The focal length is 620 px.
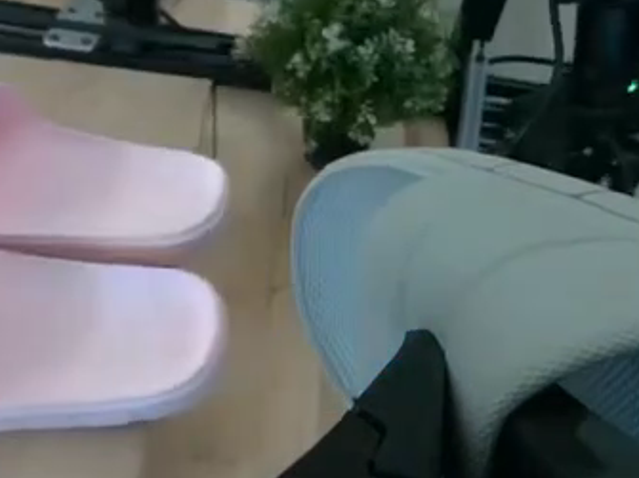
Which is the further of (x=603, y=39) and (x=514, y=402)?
(x=603, y=39)

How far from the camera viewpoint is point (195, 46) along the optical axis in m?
0.702

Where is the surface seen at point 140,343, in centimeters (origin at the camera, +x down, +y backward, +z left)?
(5.3, -32.0, 8.8)

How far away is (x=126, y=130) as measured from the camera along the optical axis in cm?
65.0

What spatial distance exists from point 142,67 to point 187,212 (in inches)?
15.49

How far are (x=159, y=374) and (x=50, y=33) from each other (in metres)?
0.519

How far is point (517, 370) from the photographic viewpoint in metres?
0.076

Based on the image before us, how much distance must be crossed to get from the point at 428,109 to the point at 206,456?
0.361 m

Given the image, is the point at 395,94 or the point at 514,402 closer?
the point at 514,402

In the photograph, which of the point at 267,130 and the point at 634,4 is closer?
the point at 634,4

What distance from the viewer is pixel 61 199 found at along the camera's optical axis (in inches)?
14.59

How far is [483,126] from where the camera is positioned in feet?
2.308

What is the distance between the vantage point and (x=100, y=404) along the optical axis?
30.0cm

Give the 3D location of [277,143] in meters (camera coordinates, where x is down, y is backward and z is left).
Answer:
(-0.103, -0.681, 0.043)

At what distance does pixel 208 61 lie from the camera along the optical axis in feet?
2.304

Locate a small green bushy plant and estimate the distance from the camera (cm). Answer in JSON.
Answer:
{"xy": [348, 42], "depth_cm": 52.5}

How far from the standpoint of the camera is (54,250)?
35.4cm

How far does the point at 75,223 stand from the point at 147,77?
1.285 feet
